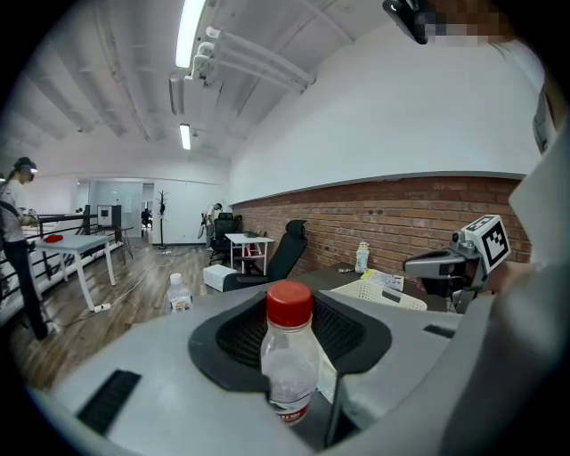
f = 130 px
the surface at (188, 196) z distance from camera:
3.7 m.
point-to-point distance the surface at (275, 186)–the surface at (231, 283):
1.3 m.
depth of the surface at (296, 191):
1.6 m.
more distant: the surface at (344, 182) or the surface at (275, 186):
The surface at (275, 186).
camera-to-surface at (231, 283) distance:
1.1 m.
the surface at (364, 131) distance from lens:
0.8 m.
range to the surface at (166, 166):
3.2 m.
